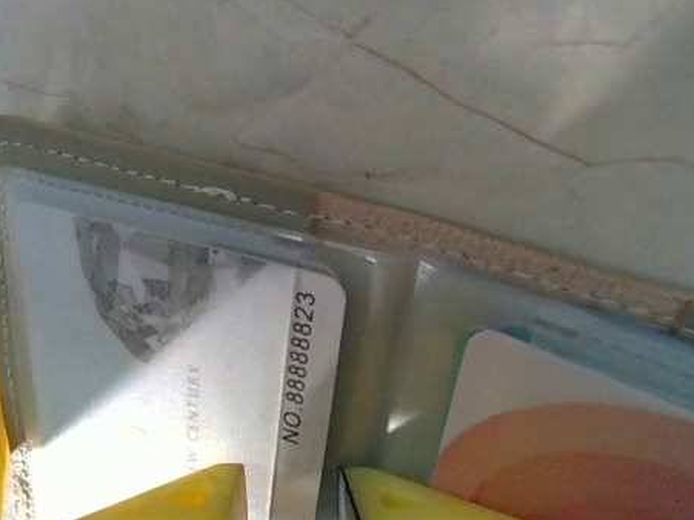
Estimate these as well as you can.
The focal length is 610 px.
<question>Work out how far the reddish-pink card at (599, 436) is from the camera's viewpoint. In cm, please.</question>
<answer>Approx. 7 centimeters</answer>
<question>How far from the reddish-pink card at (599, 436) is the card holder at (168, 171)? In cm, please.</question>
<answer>Approx. 7 centimeters</answer>
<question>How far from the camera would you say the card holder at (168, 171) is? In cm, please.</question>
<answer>Approx. 9 centimeters</answer>
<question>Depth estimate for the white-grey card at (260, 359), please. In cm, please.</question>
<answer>Approx. 9 centimeters</answer>
